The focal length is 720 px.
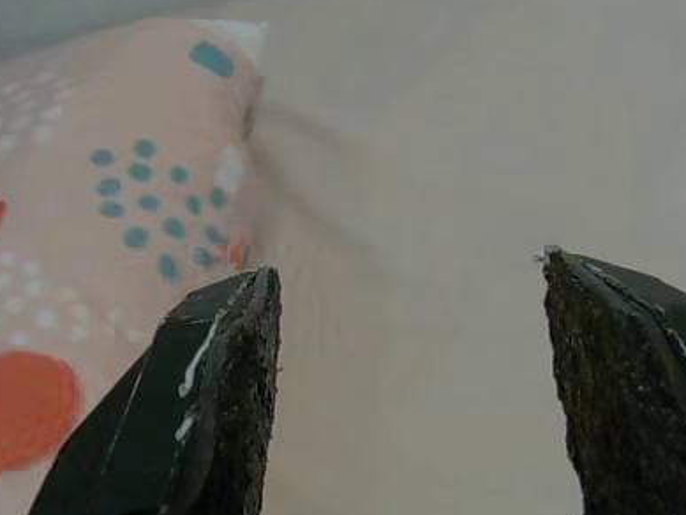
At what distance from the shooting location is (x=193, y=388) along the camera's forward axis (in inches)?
2.82

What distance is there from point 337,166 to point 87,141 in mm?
212

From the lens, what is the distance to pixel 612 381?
0.275 feet

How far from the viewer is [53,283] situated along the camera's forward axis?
361mm

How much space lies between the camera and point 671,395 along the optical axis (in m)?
0.069

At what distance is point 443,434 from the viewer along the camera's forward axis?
16.00 inches

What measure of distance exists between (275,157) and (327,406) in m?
0.248

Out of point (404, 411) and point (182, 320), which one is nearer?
point (182, 320)

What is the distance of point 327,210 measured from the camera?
1.815 feet

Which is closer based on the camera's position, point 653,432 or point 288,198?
point 653,432

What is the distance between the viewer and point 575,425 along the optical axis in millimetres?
100

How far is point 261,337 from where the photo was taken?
0.095 metres

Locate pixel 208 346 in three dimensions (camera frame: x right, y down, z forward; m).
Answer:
(-0.014, 0.009, 0.077)

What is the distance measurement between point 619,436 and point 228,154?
448 millimetres

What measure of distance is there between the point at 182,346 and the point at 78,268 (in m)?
0.317

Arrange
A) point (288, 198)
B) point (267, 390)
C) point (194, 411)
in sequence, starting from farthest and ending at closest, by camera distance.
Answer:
point (288, 198), point (267, 390), point (194, 411)

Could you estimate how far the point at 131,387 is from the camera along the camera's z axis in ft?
0.242

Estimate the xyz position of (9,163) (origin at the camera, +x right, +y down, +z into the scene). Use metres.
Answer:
(-0.196, -0.055, 0.421)

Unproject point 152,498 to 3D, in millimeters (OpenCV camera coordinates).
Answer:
(-16, 20, 62)

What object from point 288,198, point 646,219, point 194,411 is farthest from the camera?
point 288,198

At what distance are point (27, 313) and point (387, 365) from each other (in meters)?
0.209

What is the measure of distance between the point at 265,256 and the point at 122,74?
0.543 feet
